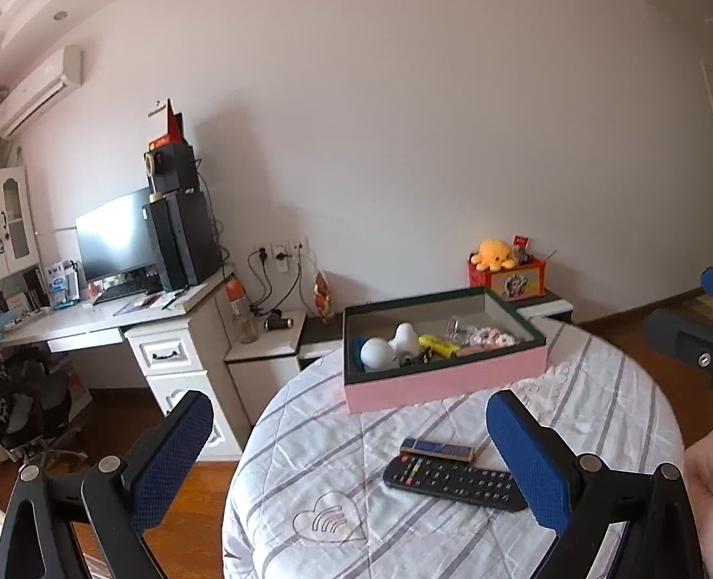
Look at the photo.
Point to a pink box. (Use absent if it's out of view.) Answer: column 444, row 373
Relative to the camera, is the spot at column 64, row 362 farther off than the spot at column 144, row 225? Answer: Yes.
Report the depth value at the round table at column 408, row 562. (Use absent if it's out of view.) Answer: About 0.20 meters.
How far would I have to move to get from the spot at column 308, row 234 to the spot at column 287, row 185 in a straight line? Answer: About 0.24 meters.
